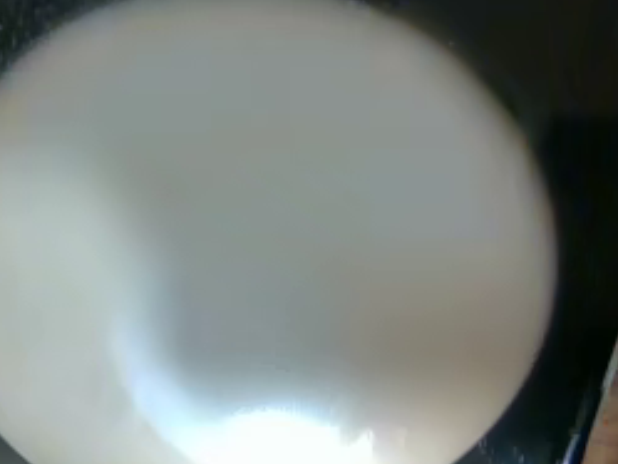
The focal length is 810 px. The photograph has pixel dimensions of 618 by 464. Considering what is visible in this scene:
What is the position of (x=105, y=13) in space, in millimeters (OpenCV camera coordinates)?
(-16, -17, 62)

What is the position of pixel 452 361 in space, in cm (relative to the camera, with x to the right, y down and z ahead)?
(1.3, 1.2, 7.5)

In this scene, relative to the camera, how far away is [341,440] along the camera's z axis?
77 millimetres

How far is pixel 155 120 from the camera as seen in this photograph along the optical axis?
6.3 cm

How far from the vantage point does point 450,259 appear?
7.1cm

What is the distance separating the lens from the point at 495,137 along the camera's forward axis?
6.8cm

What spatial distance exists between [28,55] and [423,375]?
44mm

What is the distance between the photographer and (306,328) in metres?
0.071

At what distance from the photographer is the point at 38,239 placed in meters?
0.066

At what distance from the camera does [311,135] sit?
6.5cm

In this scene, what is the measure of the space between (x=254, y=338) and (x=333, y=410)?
11 mm

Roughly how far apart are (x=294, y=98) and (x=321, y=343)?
22mm

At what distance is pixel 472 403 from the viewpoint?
78mm

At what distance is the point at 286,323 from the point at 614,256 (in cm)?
3.2

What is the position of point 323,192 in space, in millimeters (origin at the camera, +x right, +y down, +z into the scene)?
(1, -3, 67)

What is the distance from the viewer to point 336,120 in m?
0.065

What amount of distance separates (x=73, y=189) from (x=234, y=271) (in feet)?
0.049
